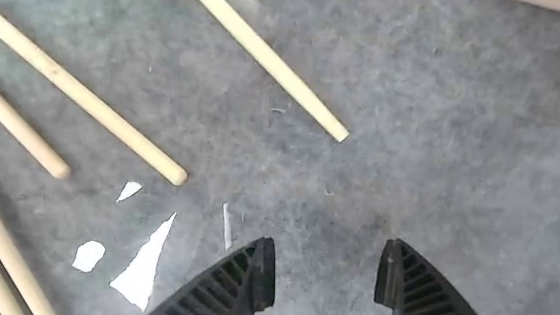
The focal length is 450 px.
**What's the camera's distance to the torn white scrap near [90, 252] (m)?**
Approximately 0.157 m.

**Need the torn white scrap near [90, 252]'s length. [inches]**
Approximately 0.5 in.

